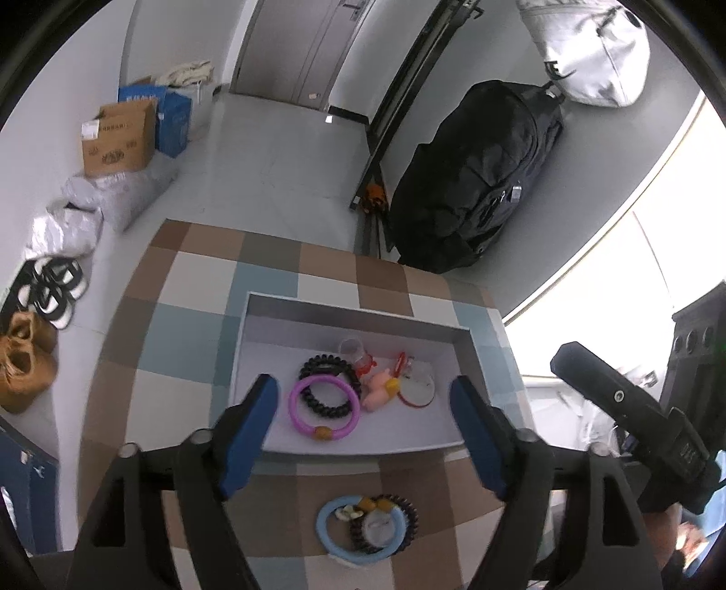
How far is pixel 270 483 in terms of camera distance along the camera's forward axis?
156 mm

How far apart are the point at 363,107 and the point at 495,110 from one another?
206.1 cm

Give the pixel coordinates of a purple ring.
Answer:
(324, 410)

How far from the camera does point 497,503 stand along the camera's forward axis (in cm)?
19.8

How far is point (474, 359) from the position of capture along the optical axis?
0.702ft

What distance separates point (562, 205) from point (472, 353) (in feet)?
1.166

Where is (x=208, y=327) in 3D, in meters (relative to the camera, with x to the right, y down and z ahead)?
(-0.124, 0.014, 0.203)

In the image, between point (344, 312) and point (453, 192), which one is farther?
point (453, 192)

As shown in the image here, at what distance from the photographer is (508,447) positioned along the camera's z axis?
0.065m

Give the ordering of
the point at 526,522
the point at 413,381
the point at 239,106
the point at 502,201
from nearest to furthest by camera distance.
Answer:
the point at 526,522
the point at 413,381
the point at 502,201
the point at 239,106

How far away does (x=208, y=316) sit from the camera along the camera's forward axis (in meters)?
0.207

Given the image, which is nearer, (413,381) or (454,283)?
(413,381)

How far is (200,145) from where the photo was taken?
103.4 centimetres

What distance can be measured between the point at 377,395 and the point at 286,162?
130.9 centimetres

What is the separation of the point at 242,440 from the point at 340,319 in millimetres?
132

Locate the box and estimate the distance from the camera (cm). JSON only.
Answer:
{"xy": [354, 313], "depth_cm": 19.4}

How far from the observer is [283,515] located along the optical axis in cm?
14.5

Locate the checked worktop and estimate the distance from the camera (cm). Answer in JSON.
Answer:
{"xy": [181, 331], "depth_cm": 18.9}

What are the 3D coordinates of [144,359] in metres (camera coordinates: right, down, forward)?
(-0.165, 0.038, 0.162)

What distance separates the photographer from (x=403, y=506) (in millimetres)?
165
